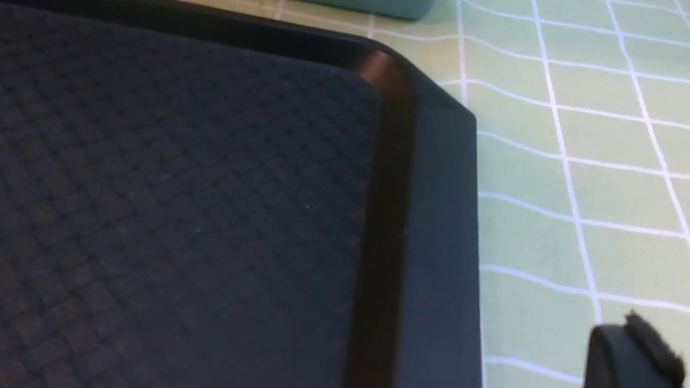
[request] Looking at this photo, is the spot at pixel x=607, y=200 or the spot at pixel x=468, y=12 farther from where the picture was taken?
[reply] The spot at pixel x=468, y=12
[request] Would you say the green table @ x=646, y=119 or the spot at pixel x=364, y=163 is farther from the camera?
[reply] The green table @ x=646, y=119
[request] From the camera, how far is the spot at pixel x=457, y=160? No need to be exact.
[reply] 293 millimetres
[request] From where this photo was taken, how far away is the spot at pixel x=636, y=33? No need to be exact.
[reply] 410 millimetres
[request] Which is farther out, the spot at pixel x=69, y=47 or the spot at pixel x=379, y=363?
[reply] The spot at pixel x=69, y=47
